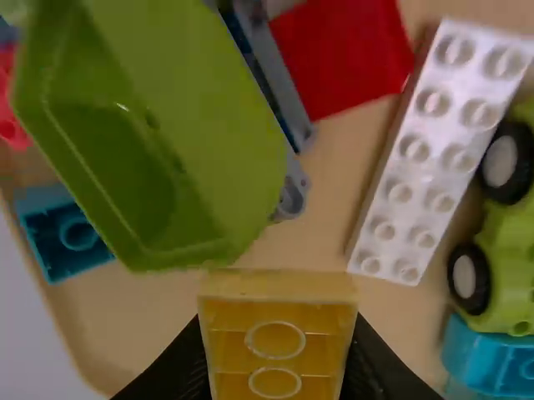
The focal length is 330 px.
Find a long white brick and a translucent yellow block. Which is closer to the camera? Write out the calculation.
Long white brick: pixel (430, 150), depth ≈ 11.1 cm
Translucent yellow block: pixel (279, 337), depth ≈ 6.8 cm
Depths: 6.8 < 11.1
Answer: translucent yellow block
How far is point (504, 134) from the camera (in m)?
0.105
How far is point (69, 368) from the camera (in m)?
0.197
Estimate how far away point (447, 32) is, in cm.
9.8
